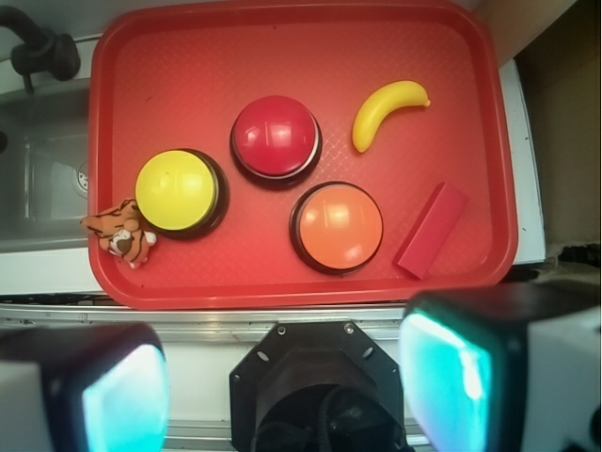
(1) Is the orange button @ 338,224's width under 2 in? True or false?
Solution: False
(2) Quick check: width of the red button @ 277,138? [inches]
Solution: Around 3.2 in
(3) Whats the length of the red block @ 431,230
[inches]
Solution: Around 3.6 in
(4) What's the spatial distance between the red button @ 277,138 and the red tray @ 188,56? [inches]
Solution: Around 5.5 in
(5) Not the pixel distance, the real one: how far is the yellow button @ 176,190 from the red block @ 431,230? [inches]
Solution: Around 9.4 in
